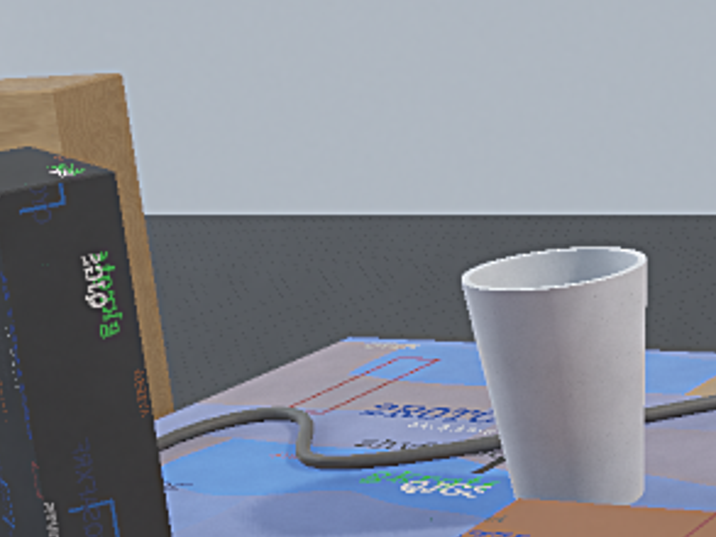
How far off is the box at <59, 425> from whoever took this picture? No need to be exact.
70 cm

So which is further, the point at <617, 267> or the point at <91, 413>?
the point at <617, 267>

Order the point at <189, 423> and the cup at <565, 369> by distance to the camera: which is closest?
the cup at <565, 369>

